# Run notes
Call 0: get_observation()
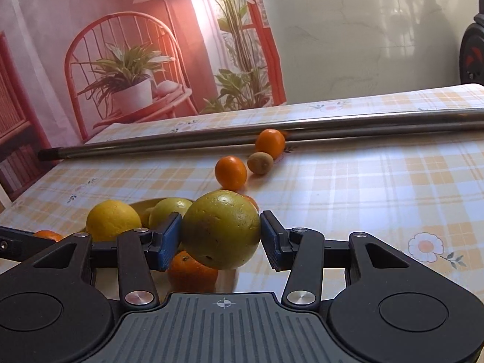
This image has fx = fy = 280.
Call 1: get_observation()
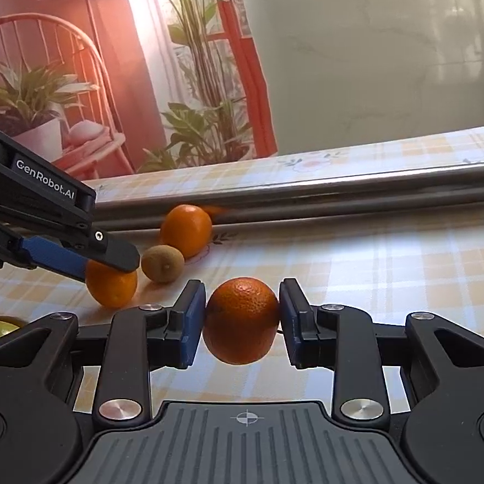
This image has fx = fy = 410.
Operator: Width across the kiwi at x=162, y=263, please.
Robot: 0.028 m
